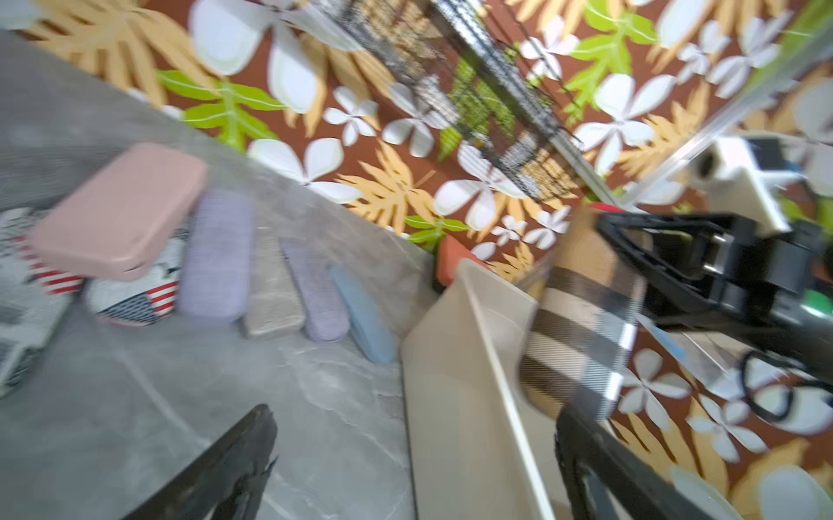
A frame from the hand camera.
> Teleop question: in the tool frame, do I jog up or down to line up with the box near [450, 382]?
down
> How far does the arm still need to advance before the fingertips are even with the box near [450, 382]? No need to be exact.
around 18cm
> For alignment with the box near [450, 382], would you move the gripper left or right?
right
